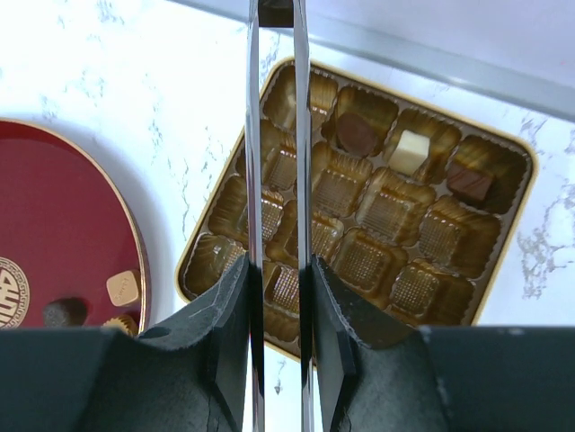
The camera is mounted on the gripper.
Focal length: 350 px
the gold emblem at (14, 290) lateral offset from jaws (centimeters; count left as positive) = 22.8
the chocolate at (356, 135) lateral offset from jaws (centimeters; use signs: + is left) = -5.3
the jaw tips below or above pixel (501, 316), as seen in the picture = above
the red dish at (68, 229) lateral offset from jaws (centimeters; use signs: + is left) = 18.3
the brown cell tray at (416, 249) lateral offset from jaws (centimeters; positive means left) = -8.2
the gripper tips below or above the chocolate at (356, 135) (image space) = below
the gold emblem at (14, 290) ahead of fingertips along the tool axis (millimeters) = 65
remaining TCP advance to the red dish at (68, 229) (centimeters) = 10.5
